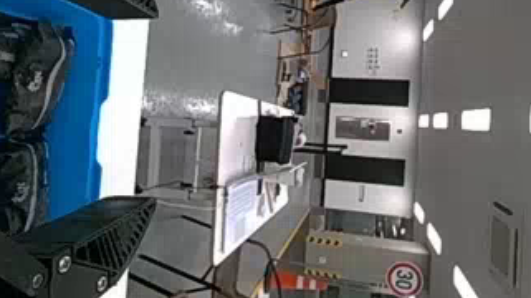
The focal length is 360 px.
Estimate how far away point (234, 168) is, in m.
1.330
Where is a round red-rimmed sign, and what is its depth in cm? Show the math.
Location: (402, 278)
Edges: (386, 279), (422, 279)
Span in the image = 422 − 386 = 36 px
True span ≈ 45.9 cm
Distance = focal length × true span / span in the image = 360 × 45.9 / 36 = 459.0 cm
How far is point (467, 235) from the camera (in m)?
5.130
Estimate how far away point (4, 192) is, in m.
0.372
